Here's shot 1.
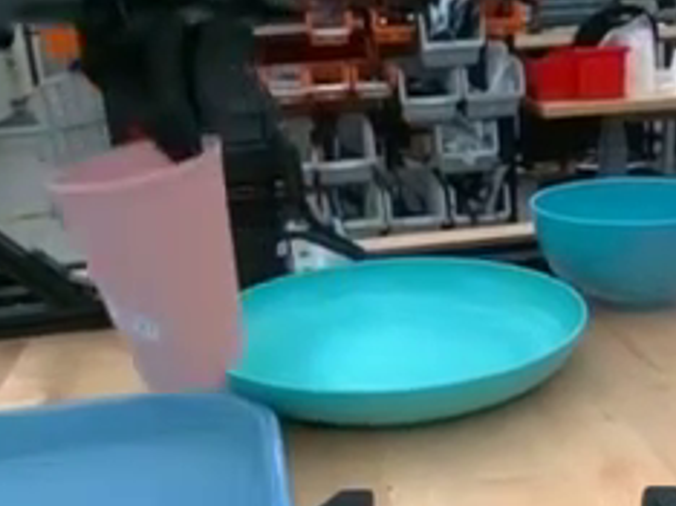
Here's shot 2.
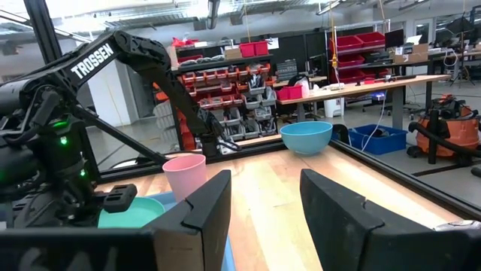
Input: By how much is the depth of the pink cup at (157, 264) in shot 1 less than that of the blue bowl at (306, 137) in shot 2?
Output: 8.8 inches
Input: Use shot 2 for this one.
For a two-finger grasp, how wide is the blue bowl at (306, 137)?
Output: 5.3 inches
